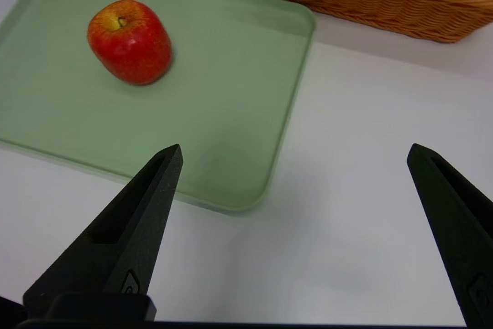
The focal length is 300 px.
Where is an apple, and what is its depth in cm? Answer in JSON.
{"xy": [129, 41], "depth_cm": 28.3}
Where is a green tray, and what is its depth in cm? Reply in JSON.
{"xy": [56, 108], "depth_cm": 33.6}
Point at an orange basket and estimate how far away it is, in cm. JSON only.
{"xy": [441, 21], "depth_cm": 31.8}
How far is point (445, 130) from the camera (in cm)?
31.8
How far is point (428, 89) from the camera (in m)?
0.335
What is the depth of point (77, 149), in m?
0.318
